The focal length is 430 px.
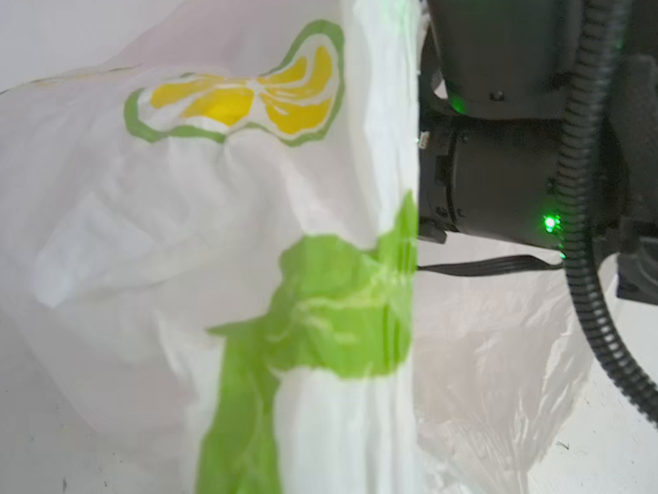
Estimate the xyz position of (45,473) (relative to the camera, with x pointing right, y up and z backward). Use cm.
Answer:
(-14.8, -11.1, -24.0)

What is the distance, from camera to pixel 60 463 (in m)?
0.243

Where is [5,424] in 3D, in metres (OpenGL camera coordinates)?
(-0.172, -0.089, -0.246)

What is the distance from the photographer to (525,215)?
0.511 ft

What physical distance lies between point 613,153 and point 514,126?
0.038m

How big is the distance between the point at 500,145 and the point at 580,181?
0.038 m

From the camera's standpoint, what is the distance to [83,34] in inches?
14.27

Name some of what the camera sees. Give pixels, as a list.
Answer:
- stretched bag [239, 218]

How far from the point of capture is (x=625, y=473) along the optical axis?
0.301 metres

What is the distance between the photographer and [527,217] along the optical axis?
0.156 m

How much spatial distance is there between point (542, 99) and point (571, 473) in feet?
0.900

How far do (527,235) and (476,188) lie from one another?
26mm

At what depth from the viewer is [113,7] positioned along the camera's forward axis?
1.256ft

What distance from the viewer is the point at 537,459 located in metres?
0.294

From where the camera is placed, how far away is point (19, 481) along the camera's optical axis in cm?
23.7
